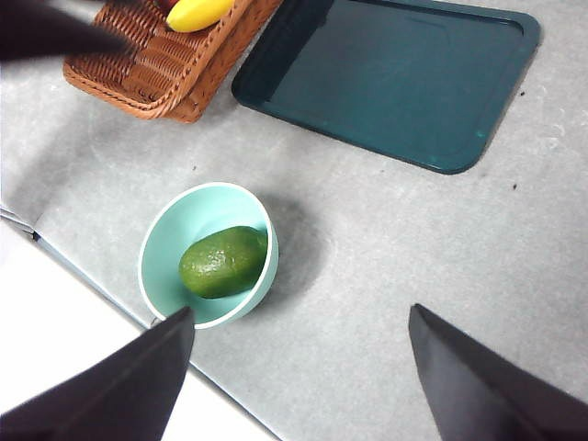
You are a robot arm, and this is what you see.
What planar nudge makes the fingers point straight at the dark teal tray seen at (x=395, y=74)? In m, please.

0.088m to the right and 0.058m up

Determine if the avocado is positioned left of the end effector.

yes

How deep is the avocado relative to the fingertips, in the gripper's pointing direction? In m, please.

0.185m

What's the distance to the dark teal tray from the camera position? In m, please.

0.388m

In the left-right direction, how far is the bowl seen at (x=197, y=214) from the fingers? In m, please.

0.094m to the left

